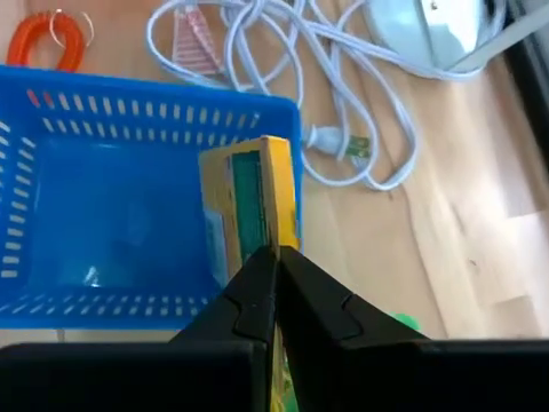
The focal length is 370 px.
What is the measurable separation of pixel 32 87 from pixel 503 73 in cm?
33.5

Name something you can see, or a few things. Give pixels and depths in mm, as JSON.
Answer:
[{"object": "yellow-green crayon box", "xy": [251, 212], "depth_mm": 122}, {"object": "blue basket", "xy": [55, 230], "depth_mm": 202}]

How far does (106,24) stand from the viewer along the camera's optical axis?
232 millimetres

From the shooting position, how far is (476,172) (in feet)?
0.941

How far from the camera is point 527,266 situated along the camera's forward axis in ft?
0.930

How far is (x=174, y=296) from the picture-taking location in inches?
8.23

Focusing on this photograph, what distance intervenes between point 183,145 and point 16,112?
88 mm

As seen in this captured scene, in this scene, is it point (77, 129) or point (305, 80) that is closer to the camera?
point (77, 129)

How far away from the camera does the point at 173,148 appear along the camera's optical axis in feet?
0.739

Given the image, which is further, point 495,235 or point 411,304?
point 495,235

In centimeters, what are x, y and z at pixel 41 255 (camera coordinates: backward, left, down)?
(-19.7, 12.9, 2.8)

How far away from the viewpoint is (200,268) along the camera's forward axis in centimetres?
21.8

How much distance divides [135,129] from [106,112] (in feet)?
0.063

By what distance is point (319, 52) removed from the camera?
10.12 inches

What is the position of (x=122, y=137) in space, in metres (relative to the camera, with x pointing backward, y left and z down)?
(-0.212, 0.088, -0.040)

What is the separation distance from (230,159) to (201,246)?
0.328 ft

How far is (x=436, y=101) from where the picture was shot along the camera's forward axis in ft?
0.949

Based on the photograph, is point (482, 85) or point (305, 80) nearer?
point (305, 80)
